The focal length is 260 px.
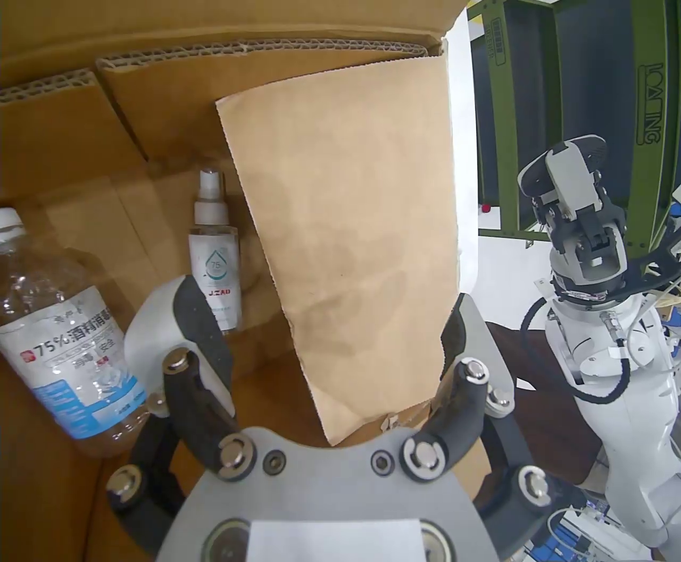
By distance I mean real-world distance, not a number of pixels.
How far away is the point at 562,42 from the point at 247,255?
1.20 meters

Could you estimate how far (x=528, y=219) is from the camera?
80.2 centimetres

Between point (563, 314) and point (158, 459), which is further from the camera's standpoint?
point (563, 314)

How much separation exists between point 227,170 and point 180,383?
20.2 cm

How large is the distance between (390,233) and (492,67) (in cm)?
83.2

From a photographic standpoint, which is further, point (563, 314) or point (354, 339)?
point (563, 314)

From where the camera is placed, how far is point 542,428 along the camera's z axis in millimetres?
616

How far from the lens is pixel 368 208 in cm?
14.8

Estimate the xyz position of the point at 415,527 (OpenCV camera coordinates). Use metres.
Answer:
(0.018, 0.051, 0.050)

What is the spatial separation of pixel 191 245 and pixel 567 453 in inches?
34.73

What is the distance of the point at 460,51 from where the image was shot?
33.8 centimetres

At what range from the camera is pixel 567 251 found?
0.20 m

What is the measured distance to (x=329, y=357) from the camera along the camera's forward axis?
6.83 inches

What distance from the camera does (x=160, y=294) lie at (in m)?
0.10

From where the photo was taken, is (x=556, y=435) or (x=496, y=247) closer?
(x=556, y=435)

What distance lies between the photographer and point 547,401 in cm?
65.4

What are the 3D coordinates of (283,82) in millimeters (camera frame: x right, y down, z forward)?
(-23, -95, 117)

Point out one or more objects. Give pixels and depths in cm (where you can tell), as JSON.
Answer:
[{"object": "cardboard box", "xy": [265, 33]}, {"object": "small white spray bottle", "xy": [214, 251], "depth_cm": 20.8}, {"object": "larger clear bottle", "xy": [65, 339]}, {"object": "flat brown paper bag", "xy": [351, 239], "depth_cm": 15.1}]
